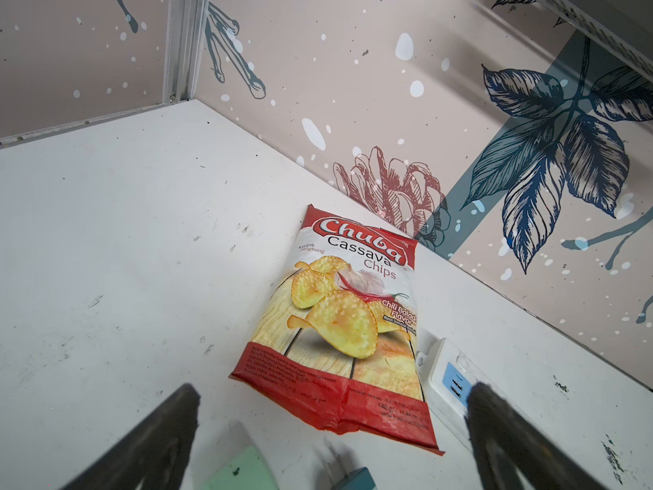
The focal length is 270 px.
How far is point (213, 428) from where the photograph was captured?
212 millimetres

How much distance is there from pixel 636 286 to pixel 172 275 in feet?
2.56

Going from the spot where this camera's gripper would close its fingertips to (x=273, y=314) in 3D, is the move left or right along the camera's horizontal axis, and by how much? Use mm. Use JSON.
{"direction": "left", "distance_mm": 50}

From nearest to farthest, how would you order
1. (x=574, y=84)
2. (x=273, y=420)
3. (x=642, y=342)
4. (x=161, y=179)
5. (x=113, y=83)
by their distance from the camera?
(x=273, y=420), (x=161, y=179), (x=574, y=84), (x=113, y=83), (x=642, y=342)

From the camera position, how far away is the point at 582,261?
1.707ft

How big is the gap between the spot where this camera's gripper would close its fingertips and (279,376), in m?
0.15

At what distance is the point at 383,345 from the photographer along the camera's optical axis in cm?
26.3

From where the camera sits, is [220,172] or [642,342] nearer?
[220,172]

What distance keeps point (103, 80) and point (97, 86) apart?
0.01 m

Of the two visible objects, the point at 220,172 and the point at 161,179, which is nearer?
the point at 161,179

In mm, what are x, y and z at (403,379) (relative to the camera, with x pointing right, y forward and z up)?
(69, 249, -113)

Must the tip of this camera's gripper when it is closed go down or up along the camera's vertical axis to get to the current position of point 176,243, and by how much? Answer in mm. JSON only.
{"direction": "up", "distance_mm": 51}

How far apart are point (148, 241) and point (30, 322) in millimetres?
105

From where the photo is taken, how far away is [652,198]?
43.9 centimetres

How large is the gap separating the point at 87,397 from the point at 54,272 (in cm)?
10.7

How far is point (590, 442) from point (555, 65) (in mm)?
506

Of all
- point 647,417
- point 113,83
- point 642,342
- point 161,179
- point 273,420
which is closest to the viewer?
point 273,420

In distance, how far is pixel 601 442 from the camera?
39.8 centimetres

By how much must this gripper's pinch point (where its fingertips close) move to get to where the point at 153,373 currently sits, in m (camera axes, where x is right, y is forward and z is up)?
(-0.135, 0.123, -0.044)

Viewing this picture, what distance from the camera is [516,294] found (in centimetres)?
58.8

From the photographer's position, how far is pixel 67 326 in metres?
0.21

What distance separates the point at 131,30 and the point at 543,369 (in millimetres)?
822

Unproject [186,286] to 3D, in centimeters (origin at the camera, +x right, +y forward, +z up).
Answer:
(-13.8, 27.5, -3.8)

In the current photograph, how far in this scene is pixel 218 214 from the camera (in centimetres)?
35.5

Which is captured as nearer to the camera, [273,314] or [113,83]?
[273,314]

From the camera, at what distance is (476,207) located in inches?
20.62

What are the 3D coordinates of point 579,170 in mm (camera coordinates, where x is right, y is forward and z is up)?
(422, 449, 117)
